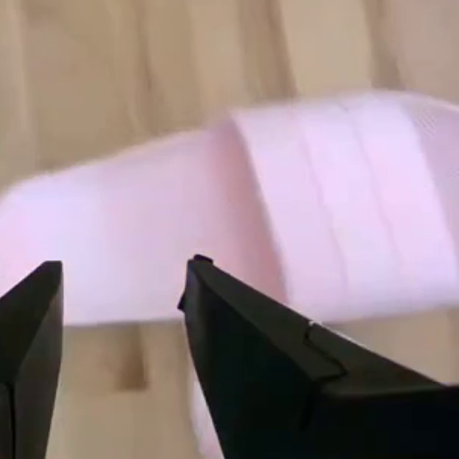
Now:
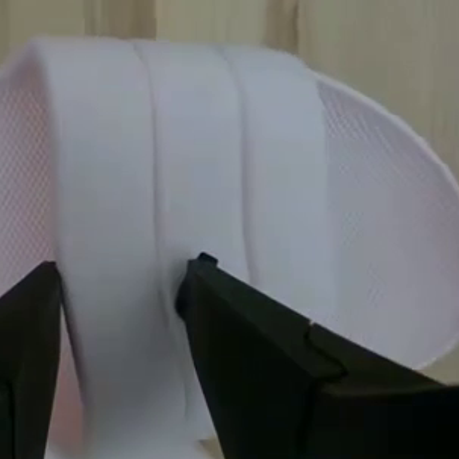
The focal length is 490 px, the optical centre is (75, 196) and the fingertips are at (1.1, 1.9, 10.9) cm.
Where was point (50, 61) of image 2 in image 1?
[242, 124]
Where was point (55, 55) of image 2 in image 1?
[244, 120]
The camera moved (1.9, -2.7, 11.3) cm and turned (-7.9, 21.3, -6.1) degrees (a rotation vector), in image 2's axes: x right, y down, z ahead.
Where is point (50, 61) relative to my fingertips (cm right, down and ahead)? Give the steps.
Match in image 1: (242, 124)
Lens distortion: too large to triangulate
Estimated depth ≈ 11.0 cm
Right of the camera = (x - centre x) · depth / focal length = (50 - 75) · 11.0 / 490 = -0.6 cm
Down from the camera = (y - centre y) · depth / focal length = (61 - 196) · 11.0 / 490 = -3.0 cm
Offset = (right, down, depth) - fingertips = (-0.6, -3.0, 11.0) - (1.1, 1.9, 10.9) = (-1.7, -4.9, 0.1) cm
Between the fingers? no
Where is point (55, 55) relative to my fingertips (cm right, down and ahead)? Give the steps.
Match in image 1: (244, 120)
Lens distortion: too large to triangulate
Estimated depth ≈ 11.1 cm
Right of the camera = (x - centre x) · depth / focal length = (55 - 75) · 11.1 / 490 = -0.5 cm
Down from the camera = (y - centre y) · depth / focal length = (55 - 196) · 11.1 / 490 = -3.2 cm
Offset = (right, down, depth) - fingertips = (-0.5, -3.2, 11.1) - (1.1, 1.9, 10.9) = (-1.6, -5.1, 0.2) cm
Between the fingers? no
